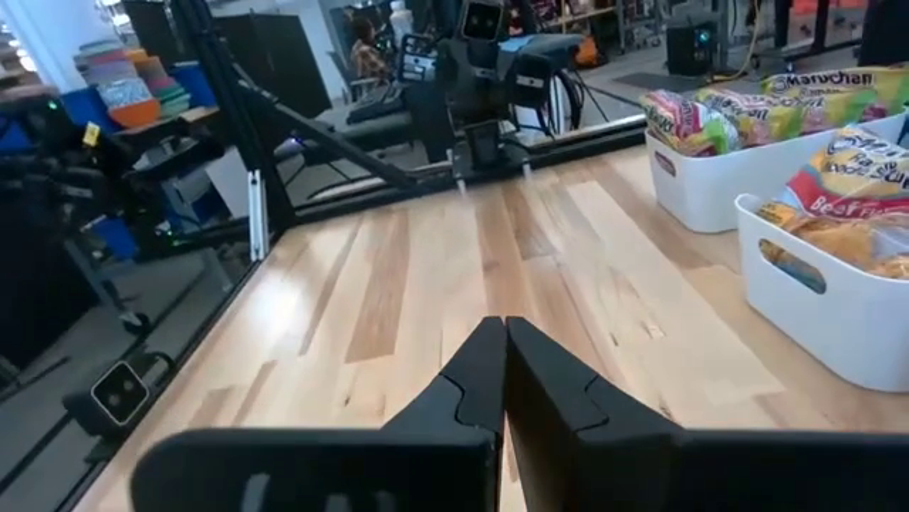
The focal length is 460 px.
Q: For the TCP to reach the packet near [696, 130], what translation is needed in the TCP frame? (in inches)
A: 8.6 to the right / 0.7 up / 14.4 forward
